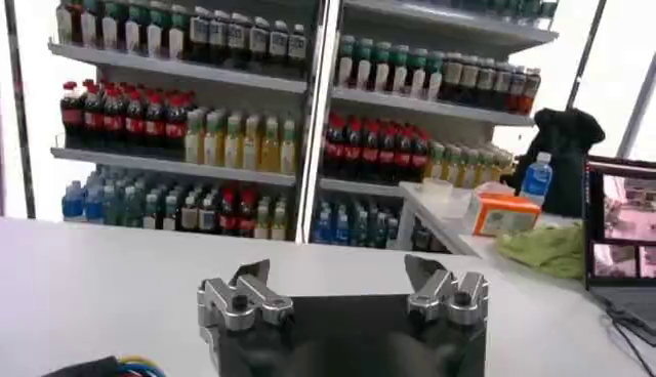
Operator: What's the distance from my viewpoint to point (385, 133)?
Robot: 1351 millimetres.
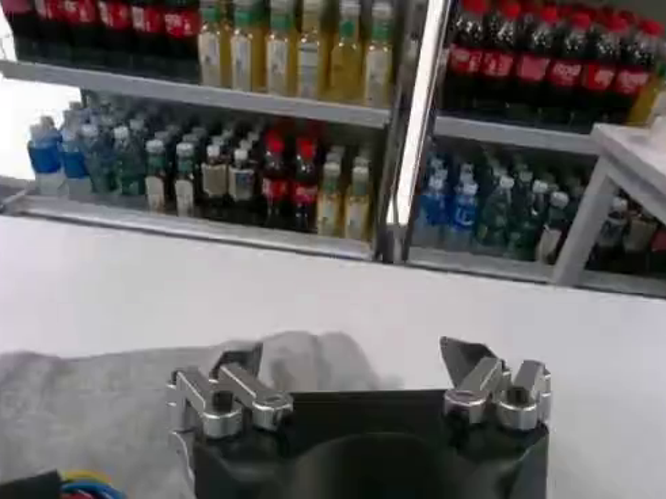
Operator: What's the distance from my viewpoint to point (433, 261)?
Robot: 1075 millimetres.
